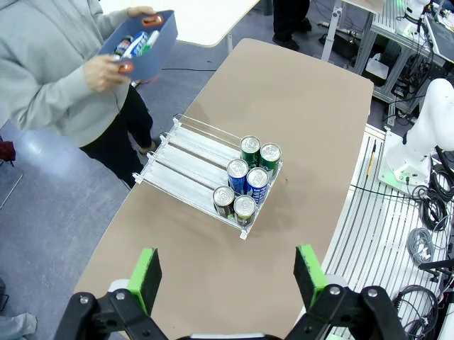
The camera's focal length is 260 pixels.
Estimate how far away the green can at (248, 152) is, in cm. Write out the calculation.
True span ~ 4.4 cm
Endpoints: (241, 152), (259, 152)
Span in the image = 259 - 241 = 18 px
Depth = focal length * true span / span in the image = 260 * 4.4 / 18 = 63.6 cm
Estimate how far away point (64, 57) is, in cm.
58.0
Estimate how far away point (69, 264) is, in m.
1.501
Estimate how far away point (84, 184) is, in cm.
177.3
